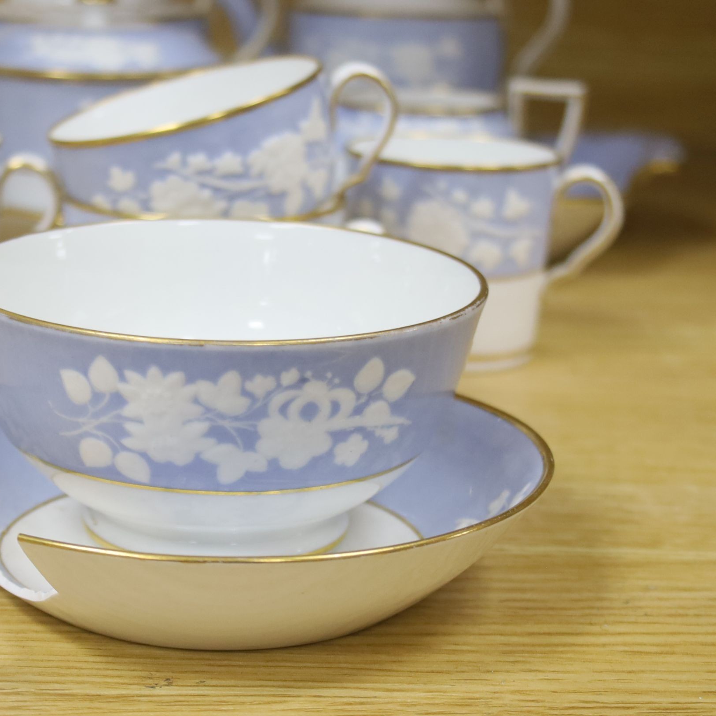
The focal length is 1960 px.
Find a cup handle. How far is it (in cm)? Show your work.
Location: (388, 114)
Edges: (359, 61), (366, 178)
Span in pixels = √((366 - 359)² + (178 - 61)²) = 117 px
Real span ≈ 3.5 cm
Distance from the camera = focal length × real span / span in pixels = 1960 × 3.5 / 117 = 58.6 cm
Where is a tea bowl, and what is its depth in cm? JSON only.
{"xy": [218, 371], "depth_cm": 38.0}
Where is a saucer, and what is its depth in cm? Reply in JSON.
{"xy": [210, 586], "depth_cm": 37.5}
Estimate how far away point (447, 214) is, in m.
0.589
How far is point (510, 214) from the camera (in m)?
0.588
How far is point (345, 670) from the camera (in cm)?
39.7
